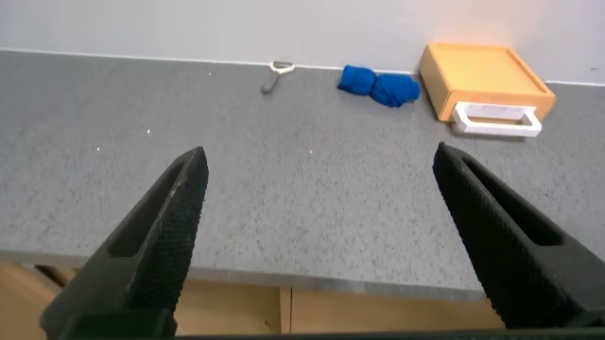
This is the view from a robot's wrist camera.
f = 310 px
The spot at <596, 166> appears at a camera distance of 546 mm.
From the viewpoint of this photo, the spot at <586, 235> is 445 mm away.
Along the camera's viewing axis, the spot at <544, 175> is 531 mm out.
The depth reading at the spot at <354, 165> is 538 mm.
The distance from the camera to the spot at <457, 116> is 585 mm.
